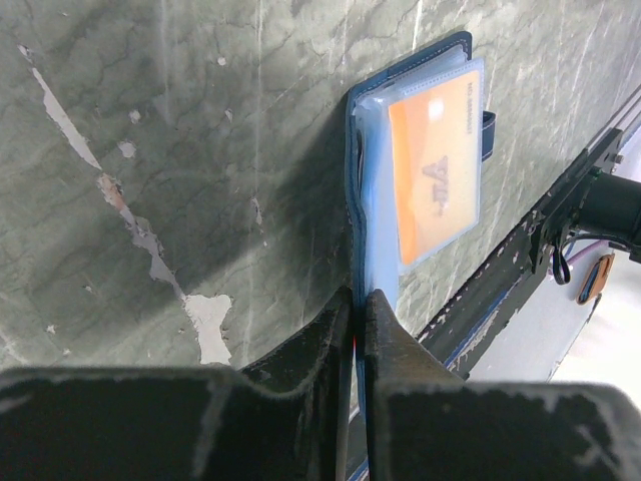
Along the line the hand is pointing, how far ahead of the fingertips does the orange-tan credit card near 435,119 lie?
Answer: Looks like 83 mm.
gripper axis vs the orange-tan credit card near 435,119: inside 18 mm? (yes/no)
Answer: no
